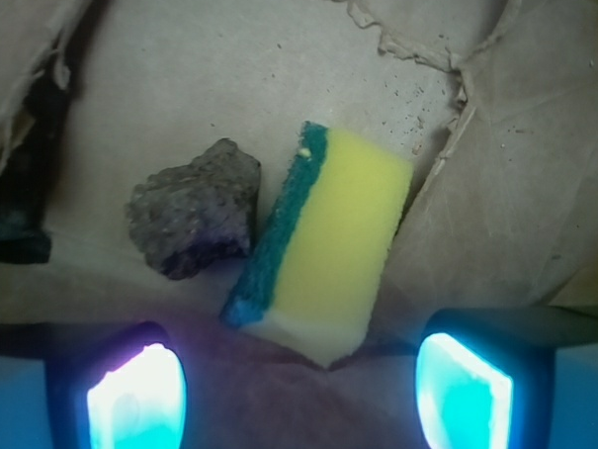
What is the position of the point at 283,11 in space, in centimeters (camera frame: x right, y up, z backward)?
(-0.4, 5.8, -8.6)

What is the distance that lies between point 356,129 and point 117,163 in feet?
0.218

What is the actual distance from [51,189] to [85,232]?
1.4 centimetres

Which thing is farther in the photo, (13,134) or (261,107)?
(261,107)

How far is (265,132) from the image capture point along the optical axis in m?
0.091

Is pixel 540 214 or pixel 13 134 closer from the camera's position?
pixel 13 134

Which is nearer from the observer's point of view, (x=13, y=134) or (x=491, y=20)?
(x=13, y=134)

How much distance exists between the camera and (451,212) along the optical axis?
96 millimetres

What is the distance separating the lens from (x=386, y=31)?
0.293 ft

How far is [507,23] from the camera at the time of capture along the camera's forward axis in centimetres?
8.4

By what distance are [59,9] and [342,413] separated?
13.5 cm

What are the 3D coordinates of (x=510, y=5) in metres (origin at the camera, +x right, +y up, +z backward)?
(0.056, 0.058, -0.081)

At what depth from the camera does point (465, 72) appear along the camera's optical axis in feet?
0.291

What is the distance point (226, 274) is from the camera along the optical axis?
92 mm

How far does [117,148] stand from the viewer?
8.4 centimetres

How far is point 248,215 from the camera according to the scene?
71mm

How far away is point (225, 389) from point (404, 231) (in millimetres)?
69

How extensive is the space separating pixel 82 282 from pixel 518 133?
13.3cm

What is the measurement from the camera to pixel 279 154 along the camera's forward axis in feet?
0.302

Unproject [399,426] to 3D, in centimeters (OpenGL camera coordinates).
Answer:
(3.0, -6.0, -9.5)

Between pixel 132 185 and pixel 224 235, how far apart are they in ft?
0.124
